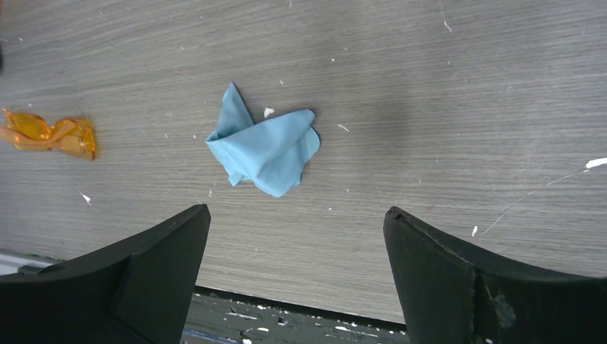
[request] In the approach direction, what's the distance between the fingertips and the light blue cloth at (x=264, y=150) (mm)?
[reply] 82
[request] How far left or right should I steer the arm to line up with the light blue cloth (mm)? Positive means right.
[reply] -23
